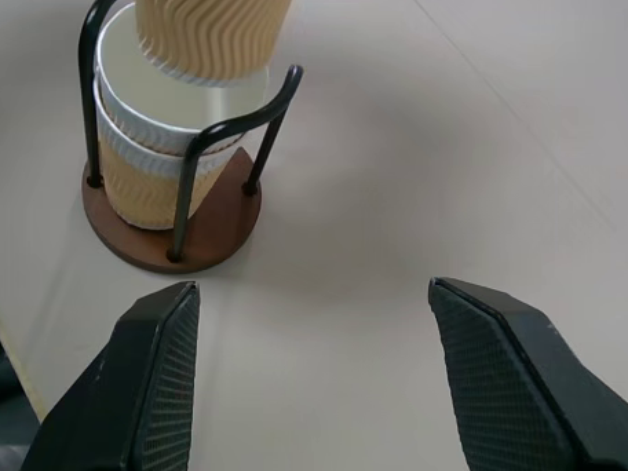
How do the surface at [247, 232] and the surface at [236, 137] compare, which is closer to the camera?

the surface at [236, 137]

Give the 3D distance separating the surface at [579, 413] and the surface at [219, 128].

0.161 m

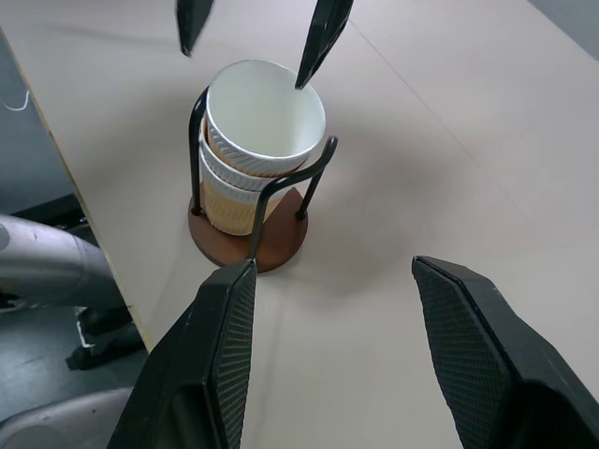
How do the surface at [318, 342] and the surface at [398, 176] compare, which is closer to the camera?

the surface at [318, 342]

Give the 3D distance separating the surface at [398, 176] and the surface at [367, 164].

0.037 m

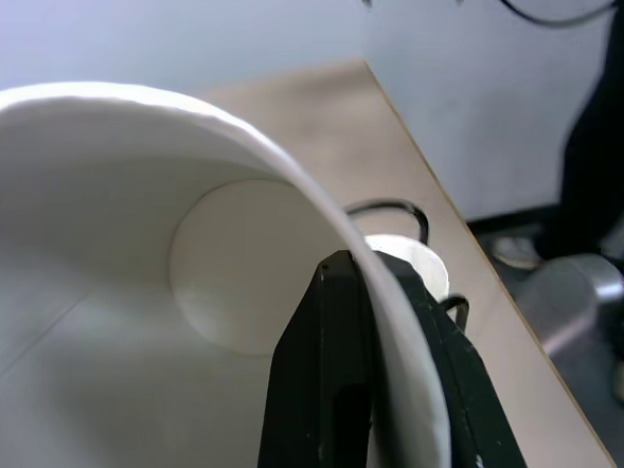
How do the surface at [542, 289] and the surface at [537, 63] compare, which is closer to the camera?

the surface at [542, 289]

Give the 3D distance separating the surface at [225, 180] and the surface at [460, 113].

0.885 m

